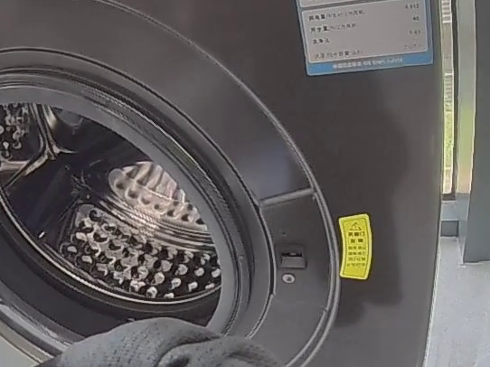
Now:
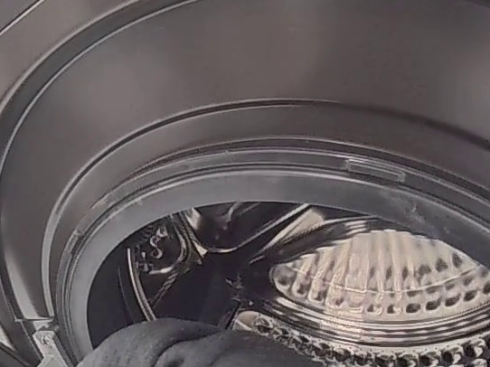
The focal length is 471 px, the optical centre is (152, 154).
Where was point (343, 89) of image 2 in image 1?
[83, 52]
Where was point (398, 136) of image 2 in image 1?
[109, 81]
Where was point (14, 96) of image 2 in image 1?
out of view
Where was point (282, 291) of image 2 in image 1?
[111, 190]
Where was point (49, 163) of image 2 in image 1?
out of view
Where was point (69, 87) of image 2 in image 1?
out of view
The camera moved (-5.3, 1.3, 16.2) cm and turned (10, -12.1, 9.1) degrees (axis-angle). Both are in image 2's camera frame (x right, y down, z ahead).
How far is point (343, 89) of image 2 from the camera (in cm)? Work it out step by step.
In image 1: (83, 52)
Lens distortion: too large to triangulate
Depth by eye ≈ 16.0 cm
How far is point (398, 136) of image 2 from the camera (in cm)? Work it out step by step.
In image 1: (109, 81)
Lens distortion: too large to triangulate
Depth by eye ≈ 15.8 cm
